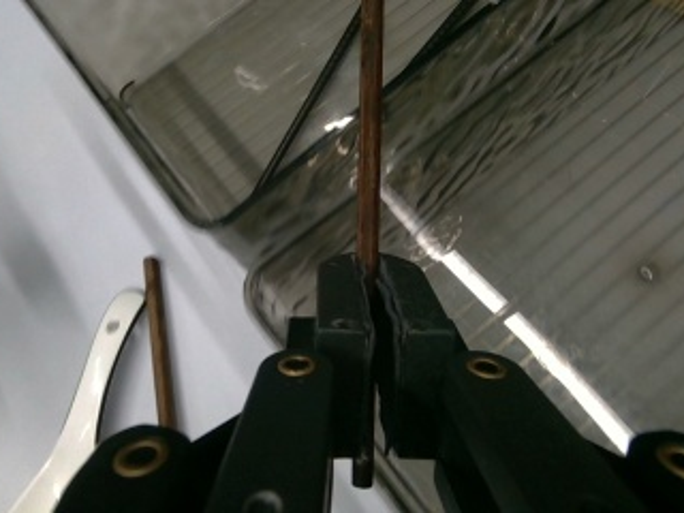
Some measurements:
Of the spot at pixel x=28, y=270 and the spot at pixel x=682, y=268, the camera is farther from the spot at pixel x=28, y=270.
Measured in 3D, the distance from the spot at pixel x=595, y=63 to the spot at pixel x=28, y=270 is thirty centimetres.
Looking at the spot at pixel x=24, y=69 and the spot at pixel x=595, y=63, the camera sits closer to the spot at pixel x=595, y=63.
Along the camera's viewing axis, the spot at pixel x=105, y=415 is twenty centimetres out.
The distance separating the spot at pixel x=191, y=415 and the spot at pixel x=24, y=69 is roughly twenty-four centimetres.
The spot at pixel x=191, y=415 appears at a camera distance of twenty centimetres.
